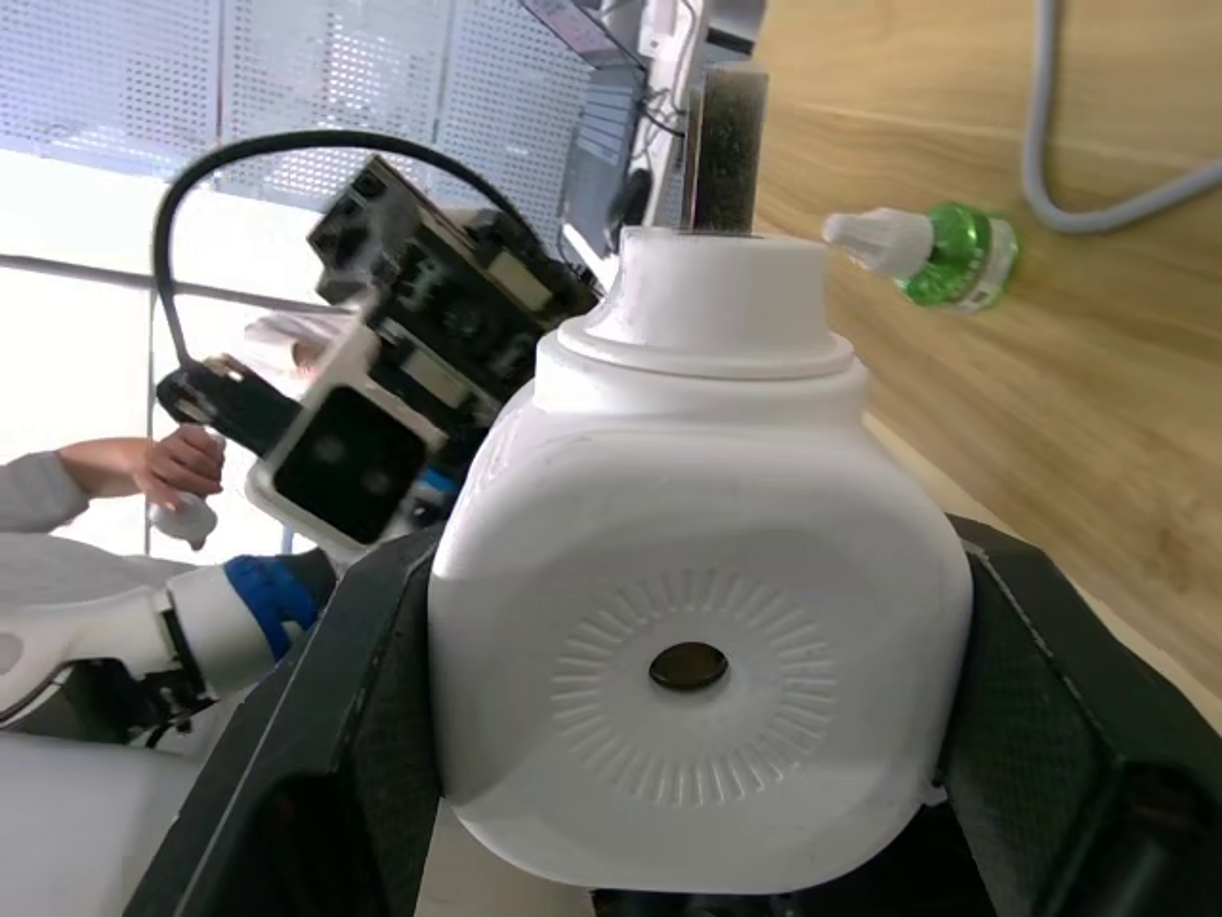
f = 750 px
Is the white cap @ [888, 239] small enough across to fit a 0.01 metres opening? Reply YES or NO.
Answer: NO
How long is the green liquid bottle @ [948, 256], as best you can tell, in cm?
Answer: 8.4 centimetres
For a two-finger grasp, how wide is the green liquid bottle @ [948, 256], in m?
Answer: 0.037 metres
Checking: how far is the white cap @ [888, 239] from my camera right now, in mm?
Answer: 315 millimetres
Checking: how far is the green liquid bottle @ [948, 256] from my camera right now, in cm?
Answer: 31.9 centimetres
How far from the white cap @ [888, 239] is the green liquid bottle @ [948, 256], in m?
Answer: 0.028 metres
